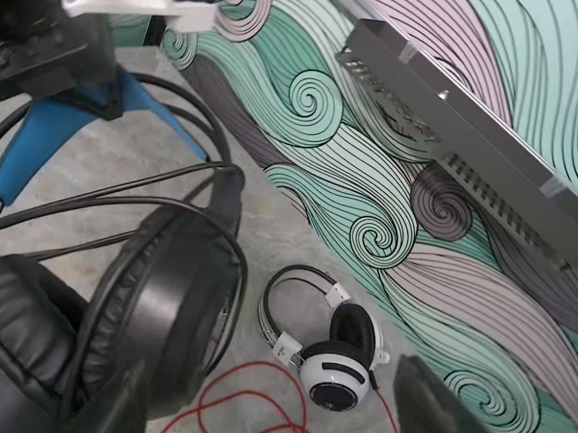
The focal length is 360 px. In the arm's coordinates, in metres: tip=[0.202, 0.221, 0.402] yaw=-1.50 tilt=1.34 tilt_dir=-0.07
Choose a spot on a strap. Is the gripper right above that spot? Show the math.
Strap: pixel (24, 157)
Spot straight below the gripper: below the picture
Offset right in the picture: about -0.114 m
Offset up in the picture: about 0.147 m
Picture right, in the arm's axes = (cos(yaw), sin(yaw)) = (cos(-1.50), sin(-1.50)) = (0.071, -0.997)
Picture up, in the arm's axes = (-sin(yaw), cos(yaw)) = (0.997, 0.071)
Move = offset right * picture right + offset up * picture up = -0.114 * (0.071, -0.997) + 0.147 * (0.997, 0.071) = (0.138, 0.124) m
Target = tip + move = (0.202, 0.221) + (0.138, 0.124) = (0.340, 0.345) m
Distance to move = sqrt(0.138^2 + 0.124^2) = 0.186 m
Lined up (within 0.02 m)? 0.186 >= 0.02, so no
